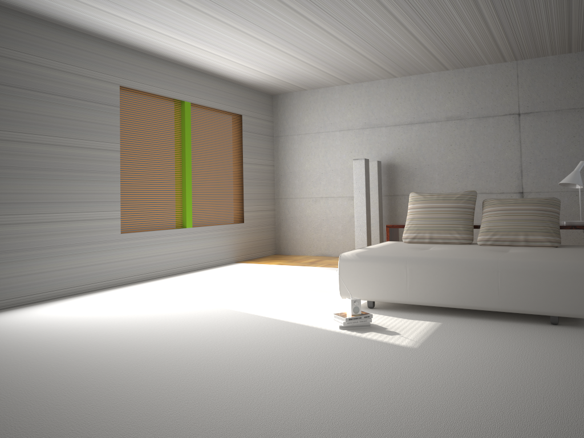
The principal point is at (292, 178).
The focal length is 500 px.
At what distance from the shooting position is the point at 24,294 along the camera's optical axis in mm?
5335

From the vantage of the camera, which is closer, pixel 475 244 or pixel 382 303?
pixel 382 303

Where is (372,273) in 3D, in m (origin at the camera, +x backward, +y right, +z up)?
(-4.72, 0.75, -0.89)

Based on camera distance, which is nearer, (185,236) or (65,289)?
(65,289)

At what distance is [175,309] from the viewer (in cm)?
494

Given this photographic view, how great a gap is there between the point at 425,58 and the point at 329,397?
603 cm

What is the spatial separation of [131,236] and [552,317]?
4.97 m

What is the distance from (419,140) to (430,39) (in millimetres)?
2230

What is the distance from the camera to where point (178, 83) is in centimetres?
758

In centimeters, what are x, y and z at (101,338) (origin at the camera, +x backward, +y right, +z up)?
(-395, -150, -125)

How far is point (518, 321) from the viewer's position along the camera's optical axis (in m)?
4.20

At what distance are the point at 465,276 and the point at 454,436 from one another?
2.27 metres

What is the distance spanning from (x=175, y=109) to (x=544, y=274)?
217 inches

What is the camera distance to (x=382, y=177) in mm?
8851

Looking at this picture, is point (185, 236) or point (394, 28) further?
point (185, 236)

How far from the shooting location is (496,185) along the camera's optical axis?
26.1ft

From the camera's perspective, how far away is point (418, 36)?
21.5 ft

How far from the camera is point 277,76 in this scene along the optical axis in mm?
8487

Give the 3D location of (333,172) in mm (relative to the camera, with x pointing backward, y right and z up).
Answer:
(-9311, 774, 114)

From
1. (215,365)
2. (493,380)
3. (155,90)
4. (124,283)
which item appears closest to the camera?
(493,380)

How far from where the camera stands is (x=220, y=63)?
25.0 feet

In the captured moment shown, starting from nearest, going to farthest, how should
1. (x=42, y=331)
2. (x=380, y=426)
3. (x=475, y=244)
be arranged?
(x=380, y=426) → (x=42, y=331) → (x=475, y=244)

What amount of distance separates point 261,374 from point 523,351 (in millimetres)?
1769
